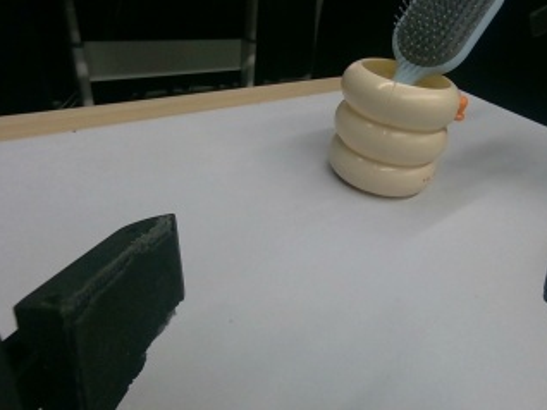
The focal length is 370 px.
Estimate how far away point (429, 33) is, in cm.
30.9
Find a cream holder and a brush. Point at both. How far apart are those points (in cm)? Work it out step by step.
Cream holder: at (394, 116), depth: about 28.8 cm
Brush: at (442, 23), depth: about 30.5 cm
Difference in the image plane: about 9.1 cm
Depth difference = 30.5 - 28.8 = 1.7 cm
Straight-line distance = sqrt(difference in the image plane^2 + depth difference^2) = sqrt(9.1^2 + 1.7^2) = 9.3 cm
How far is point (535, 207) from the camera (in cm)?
37.9
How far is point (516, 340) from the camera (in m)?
0.24
